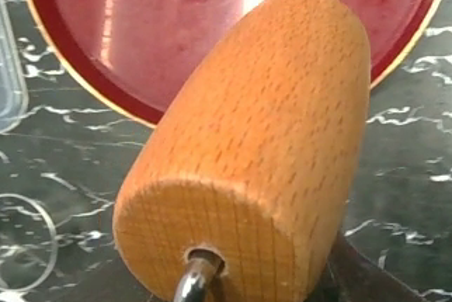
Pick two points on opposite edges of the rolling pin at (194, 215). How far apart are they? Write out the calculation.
True span ≈ 2.8 cm
Opposite edges: (118, 200), (331, 243)
Apparent span = sqrt((331 - 118)^2 + (243 - 200)^2) = 217 px
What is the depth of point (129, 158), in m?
0.45
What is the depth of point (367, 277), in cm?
9.4
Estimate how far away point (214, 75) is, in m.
0.09
